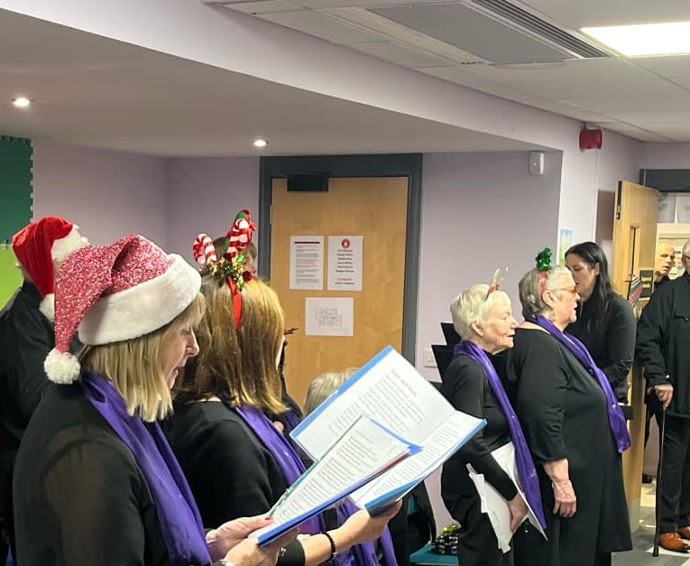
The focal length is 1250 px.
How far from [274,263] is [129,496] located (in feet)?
22.8

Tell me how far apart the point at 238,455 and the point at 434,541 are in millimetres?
2675

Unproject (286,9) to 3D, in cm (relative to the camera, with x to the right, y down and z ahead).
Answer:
(-20, -94, 448)

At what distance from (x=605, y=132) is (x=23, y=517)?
705 centimetres

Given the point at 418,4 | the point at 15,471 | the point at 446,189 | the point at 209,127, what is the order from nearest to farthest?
the point at 15,471
the point at 418,4
the point at 209,127
the point at 446,189

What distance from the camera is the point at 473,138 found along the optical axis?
719cm

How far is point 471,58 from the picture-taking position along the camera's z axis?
5550 millimetres

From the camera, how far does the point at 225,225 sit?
8.90 meters

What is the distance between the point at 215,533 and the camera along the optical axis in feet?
7.41

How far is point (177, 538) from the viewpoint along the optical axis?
1996 millimetres

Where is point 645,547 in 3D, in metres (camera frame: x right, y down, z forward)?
(1.76, 1.54, 7.17)

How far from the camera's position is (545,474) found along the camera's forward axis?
4562 mm

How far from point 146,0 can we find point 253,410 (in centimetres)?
195

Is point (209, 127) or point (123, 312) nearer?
point (123, 312)

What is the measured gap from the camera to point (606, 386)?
508cm

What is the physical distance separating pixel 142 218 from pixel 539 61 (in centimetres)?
413

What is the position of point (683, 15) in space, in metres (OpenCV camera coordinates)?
(1.18, -0.92, 4.48)

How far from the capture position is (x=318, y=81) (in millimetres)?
5299

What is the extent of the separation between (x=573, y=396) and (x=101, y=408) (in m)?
3.17

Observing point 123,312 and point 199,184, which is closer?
point 123,312

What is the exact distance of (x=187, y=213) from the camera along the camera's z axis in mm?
9149

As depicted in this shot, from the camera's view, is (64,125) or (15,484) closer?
(15,484)

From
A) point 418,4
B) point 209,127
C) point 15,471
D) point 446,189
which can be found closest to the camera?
point 15,471
